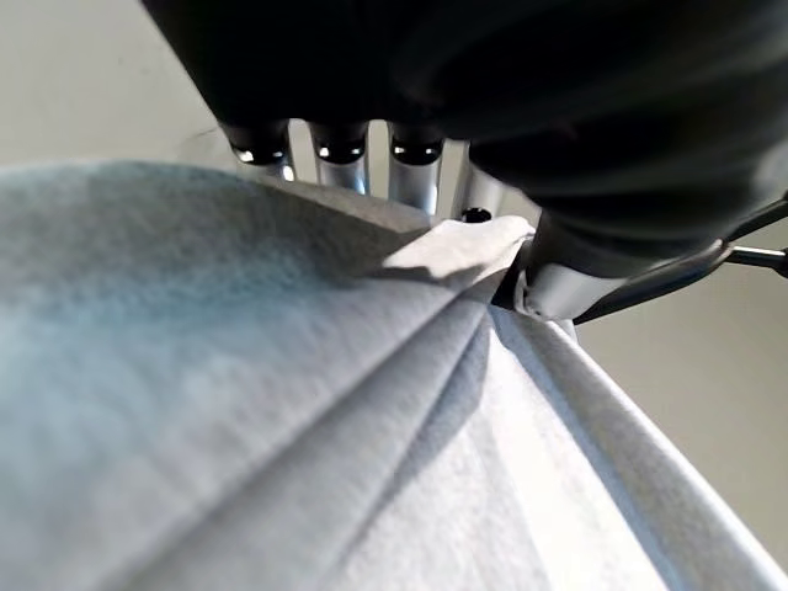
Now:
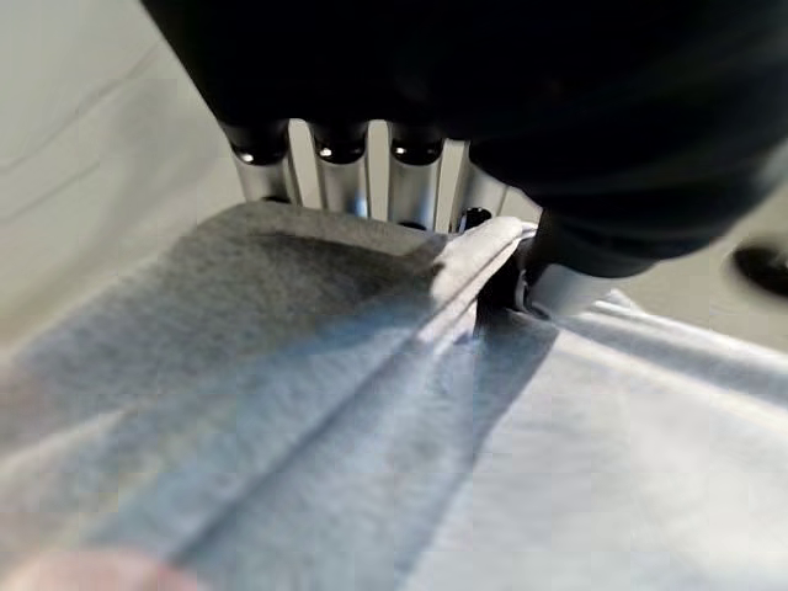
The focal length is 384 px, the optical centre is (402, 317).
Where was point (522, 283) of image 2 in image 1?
on the gripper
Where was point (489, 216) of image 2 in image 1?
on the gripper
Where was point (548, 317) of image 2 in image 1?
on the gripper
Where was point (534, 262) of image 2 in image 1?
on the gripper
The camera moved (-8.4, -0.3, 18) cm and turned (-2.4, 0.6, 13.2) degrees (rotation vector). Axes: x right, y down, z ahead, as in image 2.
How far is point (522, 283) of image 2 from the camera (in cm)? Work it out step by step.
Match in image 1: it moves with the camera, so can't triangulate
Depth by eye ≈ 8.8 cm
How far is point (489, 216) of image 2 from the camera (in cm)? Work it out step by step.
Match in image 1: it moves with the camera, so can't triangulate
Depth by eye ≈ 10.4 cm
